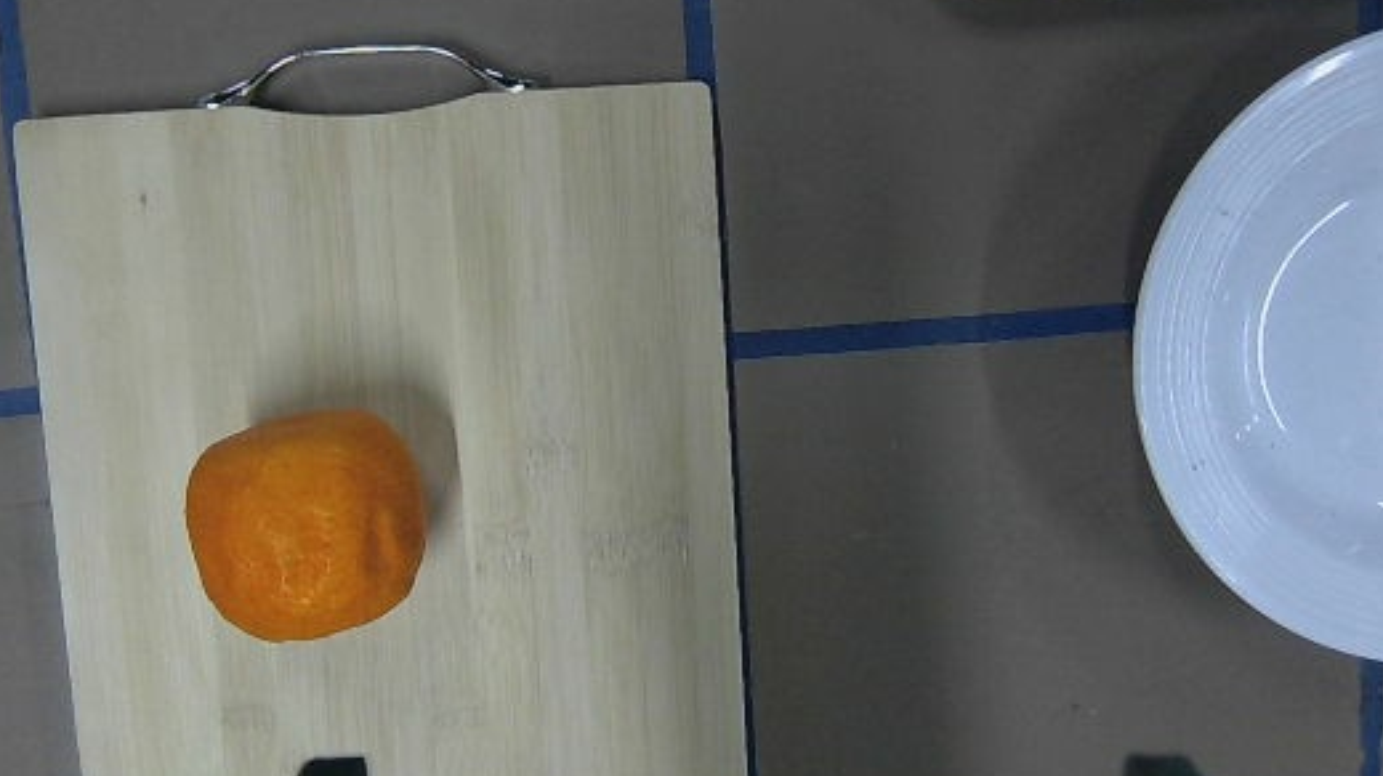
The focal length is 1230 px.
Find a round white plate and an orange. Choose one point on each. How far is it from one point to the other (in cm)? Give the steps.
Round white plate: at (1309, 314), depth ~ 44.3 cm
Orange: at (304, 508), depth ~ 37.8 cm
Difference across the image ~ 34.9 cm
Depth difference = 44.3 - 37.8 = 6.5 cm
Total distance = sqrt(difference across the image**2 + depth difference**2) = sqrt(34.9**2 + 6.5**2) = 35.5 cm
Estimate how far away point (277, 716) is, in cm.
45.5
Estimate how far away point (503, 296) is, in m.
0.44
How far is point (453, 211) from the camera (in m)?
0.44
